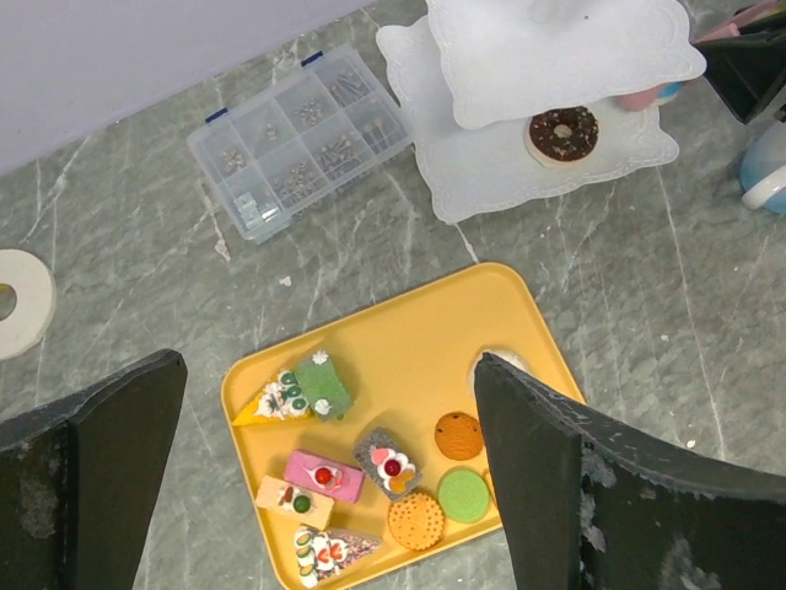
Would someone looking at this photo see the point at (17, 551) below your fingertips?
Yes
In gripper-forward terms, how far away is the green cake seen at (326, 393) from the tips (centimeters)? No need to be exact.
15 cm
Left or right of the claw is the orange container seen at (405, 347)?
Right
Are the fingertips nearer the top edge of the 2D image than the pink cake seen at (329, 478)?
Yes
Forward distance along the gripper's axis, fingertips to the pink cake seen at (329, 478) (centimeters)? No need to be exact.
8 cm
